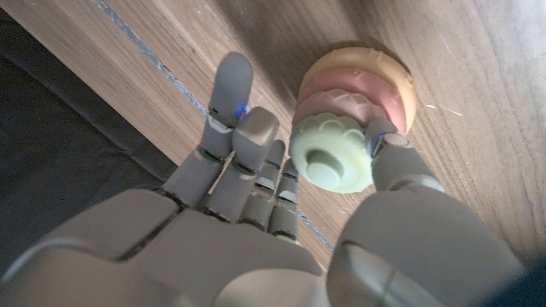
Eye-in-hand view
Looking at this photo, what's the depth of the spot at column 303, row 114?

14.9 cm.

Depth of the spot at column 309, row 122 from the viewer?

13.8 cm.

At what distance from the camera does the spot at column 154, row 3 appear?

22.3 cm.

